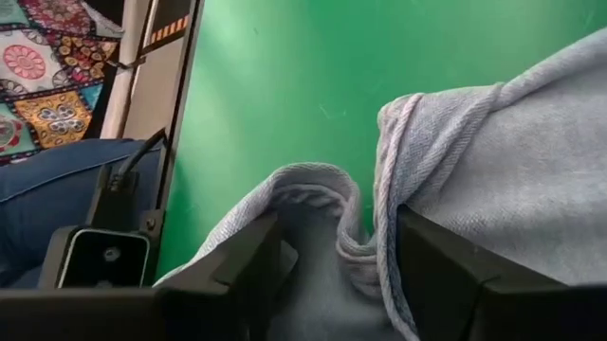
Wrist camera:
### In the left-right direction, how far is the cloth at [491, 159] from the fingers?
5.2 centimetres right

